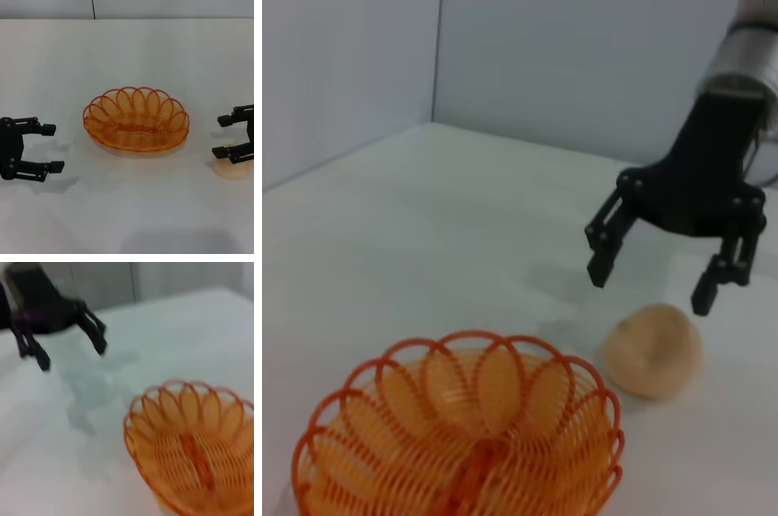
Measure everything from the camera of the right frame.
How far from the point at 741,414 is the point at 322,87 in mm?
502

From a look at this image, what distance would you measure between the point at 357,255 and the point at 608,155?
17.97 inches

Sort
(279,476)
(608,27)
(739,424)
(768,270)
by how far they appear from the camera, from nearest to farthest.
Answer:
(279,476) < (739,424) < (768,270) < (608,27)

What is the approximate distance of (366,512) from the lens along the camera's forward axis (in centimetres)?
33.2

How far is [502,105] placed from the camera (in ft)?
3.127

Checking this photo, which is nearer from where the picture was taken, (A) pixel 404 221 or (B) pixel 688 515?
(B) pixel 688 515

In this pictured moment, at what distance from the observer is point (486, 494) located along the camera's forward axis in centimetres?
35.2

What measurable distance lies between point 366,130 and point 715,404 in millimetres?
526

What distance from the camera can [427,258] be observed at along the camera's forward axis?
0.593 m

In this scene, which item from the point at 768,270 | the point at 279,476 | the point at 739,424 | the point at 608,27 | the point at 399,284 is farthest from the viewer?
the point at 608,27

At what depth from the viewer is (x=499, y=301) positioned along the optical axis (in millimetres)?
542

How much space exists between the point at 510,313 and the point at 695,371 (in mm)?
141

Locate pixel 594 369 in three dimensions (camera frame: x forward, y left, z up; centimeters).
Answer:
(45.9, -4.8, -7.2)

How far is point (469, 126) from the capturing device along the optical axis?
977 millimetres

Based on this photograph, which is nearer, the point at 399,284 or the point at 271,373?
the point at 271,373

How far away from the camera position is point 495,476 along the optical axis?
14.34 inches

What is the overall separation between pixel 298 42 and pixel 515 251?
27.8cm

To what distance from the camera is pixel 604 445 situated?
39.8 centimetres

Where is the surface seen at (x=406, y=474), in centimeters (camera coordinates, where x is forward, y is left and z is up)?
(35.8, 5.7, -11.0)

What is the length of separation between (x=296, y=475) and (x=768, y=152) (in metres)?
0.742

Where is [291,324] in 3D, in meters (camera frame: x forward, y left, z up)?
(0.472, 0.152, -0.045)

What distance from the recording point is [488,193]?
75.9 centimetres

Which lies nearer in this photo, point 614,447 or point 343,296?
point 614,447
